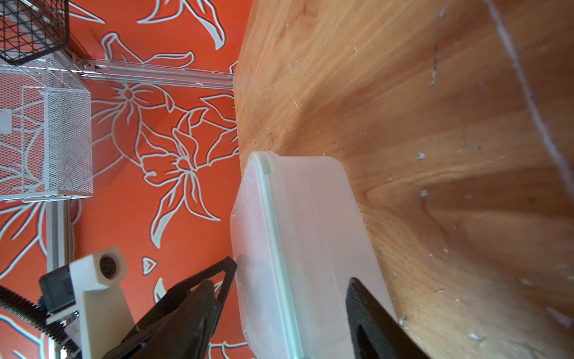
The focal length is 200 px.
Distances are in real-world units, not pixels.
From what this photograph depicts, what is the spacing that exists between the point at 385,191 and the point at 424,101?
0.051 metres

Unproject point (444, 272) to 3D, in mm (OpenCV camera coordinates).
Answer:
(80, 45, 99)

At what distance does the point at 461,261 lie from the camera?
0.300ft

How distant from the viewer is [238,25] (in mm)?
454

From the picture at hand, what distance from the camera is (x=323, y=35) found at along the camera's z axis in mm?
177

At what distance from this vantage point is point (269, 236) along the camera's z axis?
0.127 metres

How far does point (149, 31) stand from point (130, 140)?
0.255m

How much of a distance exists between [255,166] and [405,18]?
118mm

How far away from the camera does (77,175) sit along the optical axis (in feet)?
1.436

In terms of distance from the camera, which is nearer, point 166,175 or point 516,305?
point 516,305

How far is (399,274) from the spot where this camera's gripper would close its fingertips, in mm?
76

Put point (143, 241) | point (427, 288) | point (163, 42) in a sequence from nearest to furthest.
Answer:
point (427, 288)
point (163, 42)
point (143, 241)

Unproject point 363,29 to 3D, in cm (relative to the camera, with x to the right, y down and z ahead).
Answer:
(5.6, -9.1, 13.5)

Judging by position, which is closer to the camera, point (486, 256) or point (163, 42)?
point (486, 256)

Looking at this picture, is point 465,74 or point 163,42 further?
point 163,42

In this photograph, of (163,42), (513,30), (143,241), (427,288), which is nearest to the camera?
(513,30)

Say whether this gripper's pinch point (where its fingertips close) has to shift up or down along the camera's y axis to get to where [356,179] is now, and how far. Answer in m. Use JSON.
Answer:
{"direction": "up", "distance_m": 0.047}

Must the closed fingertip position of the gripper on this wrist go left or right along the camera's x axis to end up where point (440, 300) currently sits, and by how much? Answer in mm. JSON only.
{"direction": "right", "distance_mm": 80}

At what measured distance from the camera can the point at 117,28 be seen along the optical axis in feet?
1.401

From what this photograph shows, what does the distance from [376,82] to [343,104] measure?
33 mm

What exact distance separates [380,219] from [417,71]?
8.2 cm

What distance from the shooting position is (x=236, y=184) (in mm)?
619

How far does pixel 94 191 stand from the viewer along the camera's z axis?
497 mm

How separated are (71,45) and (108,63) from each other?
67mm

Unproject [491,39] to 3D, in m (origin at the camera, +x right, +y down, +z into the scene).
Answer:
(0.082, -0.049, 0.078)

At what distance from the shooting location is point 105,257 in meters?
0.186

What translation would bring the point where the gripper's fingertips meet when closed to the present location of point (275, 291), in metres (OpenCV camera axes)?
(-0.004, 0.014, 0.024)
